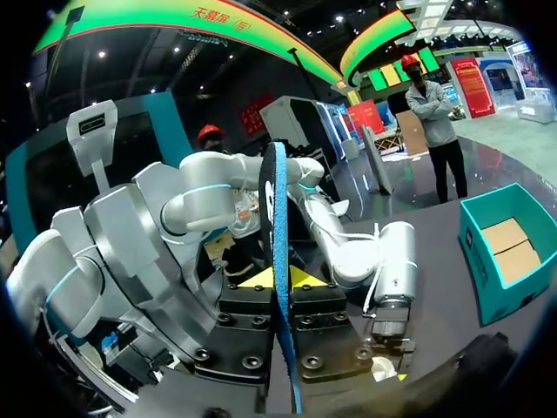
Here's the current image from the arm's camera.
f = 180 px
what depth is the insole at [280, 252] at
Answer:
0.10 metres.
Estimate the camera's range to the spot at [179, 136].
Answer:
2.13 metres.
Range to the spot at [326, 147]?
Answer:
5.88 metres.
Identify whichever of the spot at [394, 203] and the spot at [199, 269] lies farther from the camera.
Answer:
The spot at [394, 203].
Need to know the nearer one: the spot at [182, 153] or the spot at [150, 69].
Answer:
The spot at [182, 153].
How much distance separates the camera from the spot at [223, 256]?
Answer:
2.05 metres.
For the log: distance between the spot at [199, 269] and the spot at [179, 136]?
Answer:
1.93 metres.
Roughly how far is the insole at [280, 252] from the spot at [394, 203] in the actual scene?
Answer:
2.98 metres.
